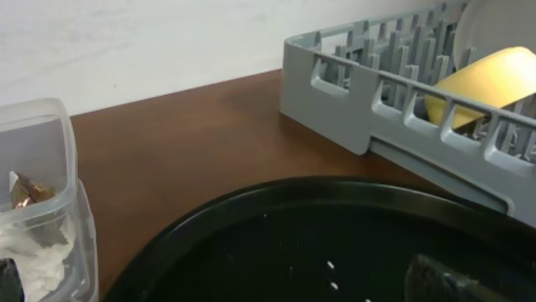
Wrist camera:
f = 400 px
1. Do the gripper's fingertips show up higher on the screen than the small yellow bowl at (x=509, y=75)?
No.
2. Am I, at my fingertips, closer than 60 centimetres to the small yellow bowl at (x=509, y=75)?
Yes.
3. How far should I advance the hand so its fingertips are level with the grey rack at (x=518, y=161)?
207 millimetres.
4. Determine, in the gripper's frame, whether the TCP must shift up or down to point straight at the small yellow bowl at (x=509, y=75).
Down.
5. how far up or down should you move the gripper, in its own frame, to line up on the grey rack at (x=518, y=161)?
Down 84 millimetres.
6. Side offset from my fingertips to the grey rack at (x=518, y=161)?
Right 247 millimetres.
